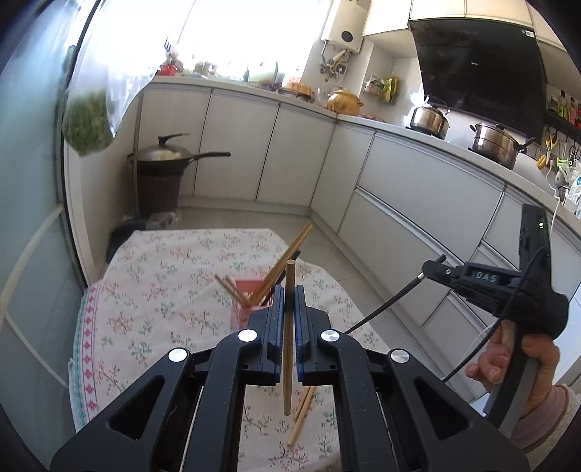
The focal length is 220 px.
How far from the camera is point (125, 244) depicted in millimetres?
499

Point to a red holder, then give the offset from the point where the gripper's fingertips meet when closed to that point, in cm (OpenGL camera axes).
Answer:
(243, 312), offset (-7.0, -7.6, -18.7)

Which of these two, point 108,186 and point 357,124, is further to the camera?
point 357,124

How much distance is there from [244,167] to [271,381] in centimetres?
133.2

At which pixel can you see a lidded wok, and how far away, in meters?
[163, 156], 0.819 meters

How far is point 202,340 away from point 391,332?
31.39 inches

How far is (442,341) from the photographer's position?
65.2 cm

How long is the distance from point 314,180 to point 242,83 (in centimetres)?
94.3

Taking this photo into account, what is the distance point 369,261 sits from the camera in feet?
3.531

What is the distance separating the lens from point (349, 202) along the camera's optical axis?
4.010ft

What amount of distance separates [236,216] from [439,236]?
1.119 metres

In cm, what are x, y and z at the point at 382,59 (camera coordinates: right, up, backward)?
(77.9, 150.8, -132.4)

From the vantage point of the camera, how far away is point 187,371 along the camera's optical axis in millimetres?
58

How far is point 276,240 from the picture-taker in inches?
27.91

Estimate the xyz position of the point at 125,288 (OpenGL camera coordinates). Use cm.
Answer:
(-34.8, -10.8, -37.1)

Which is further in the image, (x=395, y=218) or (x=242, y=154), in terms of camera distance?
(x=242, y=154)

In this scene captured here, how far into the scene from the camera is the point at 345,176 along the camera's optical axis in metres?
1.249

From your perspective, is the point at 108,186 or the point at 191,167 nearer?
the point at 108,186

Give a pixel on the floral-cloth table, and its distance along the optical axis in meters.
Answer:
(153, 291), 0.397 meters

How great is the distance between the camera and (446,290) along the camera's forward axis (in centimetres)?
67.1

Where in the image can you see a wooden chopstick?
(289,349)
